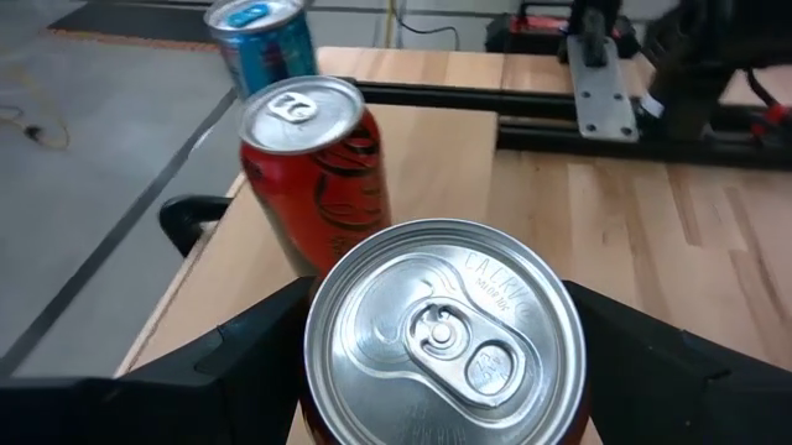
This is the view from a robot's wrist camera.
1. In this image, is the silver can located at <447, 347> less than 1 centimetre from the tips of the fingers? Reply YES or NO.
NO
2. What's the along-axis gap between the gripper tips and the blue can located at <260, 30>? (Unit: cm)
13 centimetres
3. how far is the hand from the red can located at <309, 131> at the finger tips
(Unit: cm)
9 centimetres
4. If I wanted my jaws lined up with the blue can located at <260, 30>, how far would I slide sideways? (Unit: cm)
left: 8 centimetres
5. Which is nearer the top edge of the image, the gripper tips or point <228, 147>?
point <228, 147>
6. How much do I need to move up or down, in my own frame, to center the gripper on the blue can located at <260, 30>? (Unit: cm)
up: 8 centimetres
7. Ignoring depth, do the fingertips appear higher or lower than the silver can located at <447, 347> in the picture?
higher
